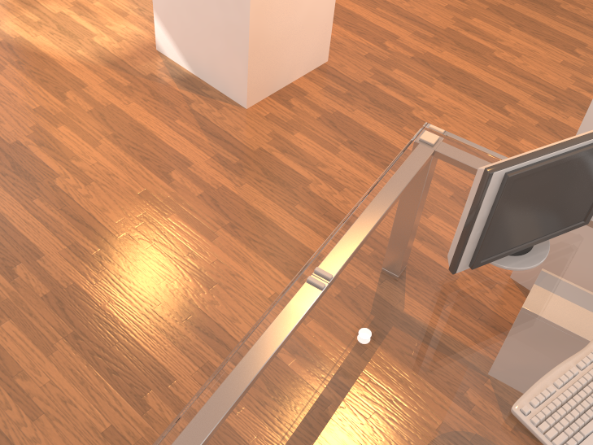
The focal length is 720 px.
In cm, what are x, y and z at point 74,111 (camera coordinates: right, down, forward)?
(-109, -55, 352)

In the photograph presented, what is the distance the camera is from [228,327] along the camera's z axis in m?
2.73

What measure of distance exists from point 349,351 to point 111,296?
129cm

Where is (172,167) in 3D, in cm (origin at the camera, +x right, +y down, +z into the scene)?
(-57, -25, 330)

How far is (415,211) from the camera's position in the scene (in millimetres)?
2166

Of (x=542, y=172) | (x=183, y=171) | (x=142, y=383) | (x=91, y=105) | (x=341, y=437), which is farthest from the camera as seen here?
(x=91, y=105)

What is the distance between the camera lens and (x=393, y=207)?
2168 millimetres

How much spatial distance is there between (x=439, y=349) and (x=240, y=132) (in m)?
1.94

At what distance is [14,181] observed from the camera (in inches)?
125

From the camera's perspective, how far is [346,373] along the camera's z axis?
5.79 feet

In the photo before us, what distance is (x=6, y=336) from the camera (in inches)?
103

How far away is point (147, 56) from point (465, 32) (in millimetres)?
1868

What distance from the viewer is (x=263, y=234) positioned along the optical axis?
3.06m

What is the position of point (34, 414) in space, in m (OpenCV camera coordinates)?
(-0.88, 0.65, 2.43)

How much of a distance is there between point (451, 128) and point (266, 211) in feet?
3.71

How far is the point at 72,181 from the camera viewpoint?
10.5ft

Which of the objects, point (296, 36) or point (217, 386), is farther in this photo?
point (296, 36)

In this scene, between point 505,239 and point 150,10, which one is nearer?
point 505,239

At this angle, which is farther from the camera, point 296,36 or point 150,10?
point 150,10

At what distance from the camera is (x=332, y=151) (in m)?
3.46

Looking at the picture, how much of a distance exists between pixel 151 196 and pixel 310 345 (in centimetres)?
157

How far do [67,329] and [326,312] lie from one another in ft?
4.00

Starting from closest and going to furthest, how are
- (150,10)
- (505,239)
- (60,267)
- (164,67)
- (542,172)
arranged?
1. (542,172)
2. (505,239)
3. (60,267)
4. (164,67)
5. (150,10)
